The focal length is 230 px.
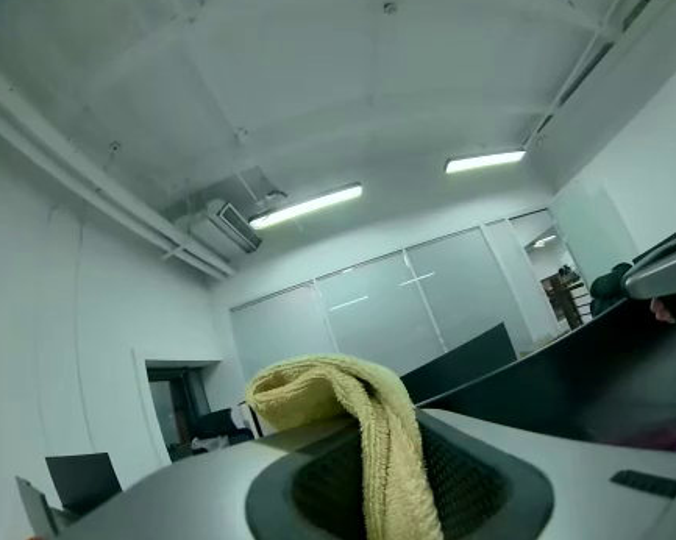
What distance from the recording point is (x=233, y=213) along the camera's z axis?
2.55 metres

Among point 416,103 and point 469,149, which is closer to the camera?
point 416,103

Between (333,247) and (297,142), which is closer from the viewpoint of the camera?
(297,142)

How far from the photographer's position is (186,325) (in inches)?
96.09

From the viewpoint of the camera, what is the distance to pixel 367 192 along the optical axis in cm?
327.5

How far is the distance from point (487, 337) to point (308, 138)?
2.51 meters

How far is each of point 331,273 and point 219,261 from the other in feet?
4.48

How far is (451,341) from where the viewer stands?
245.7 cm

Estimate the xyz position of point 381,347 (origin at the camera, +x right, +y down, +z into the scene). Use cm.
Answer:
(48.6, 88.7, 256.1)

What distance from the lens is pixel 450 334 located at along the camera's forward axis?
248.6cm

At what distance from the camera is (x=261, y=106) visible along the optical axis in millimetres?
2095

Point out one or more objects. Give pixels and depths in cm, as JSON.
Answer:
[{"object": "monitor", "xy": [586, 380], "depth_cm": 17.8}]

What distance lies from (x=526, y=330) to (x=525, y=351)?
415 millimetres

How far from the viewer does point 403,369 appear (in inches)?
96.09

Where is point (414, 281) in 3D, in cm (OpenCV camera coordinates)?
(93.2, 13.4, 276.9)

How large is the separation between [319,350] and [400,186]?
2487 millimetres

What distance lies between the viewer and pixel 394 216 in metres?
3.11
